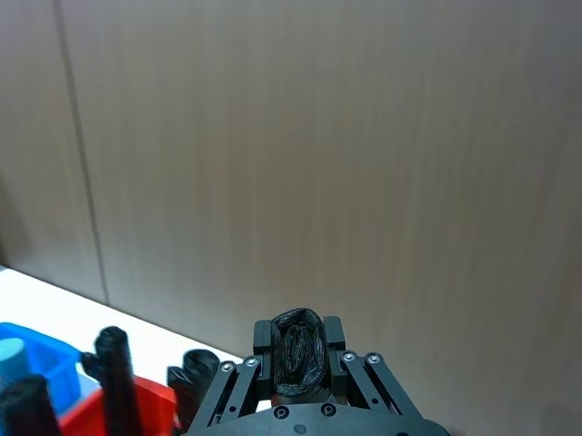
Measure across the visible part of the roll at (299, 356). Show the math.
Real span ≈ 2.2 cm
Edge pixels: (272, 357), (327, 356)
Span in pixels = √((327 - 272)² + (357 - 356)²) = 55 px
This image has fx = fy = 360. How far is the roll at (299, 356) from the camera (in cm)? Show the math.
Distance = focal length · real span / span in pixels = 360 · 2.2 / 55 = 14.4 cm
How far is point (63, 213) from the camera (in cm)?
70.4
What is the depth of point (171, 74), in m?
0.496
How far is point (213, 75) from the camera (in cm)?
46.7
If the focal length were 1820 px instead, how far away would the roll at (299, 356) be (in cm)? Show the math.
Distance = focal length · real span / span in pixels = 1820 · 2.2 / 55 = 72.8 cm
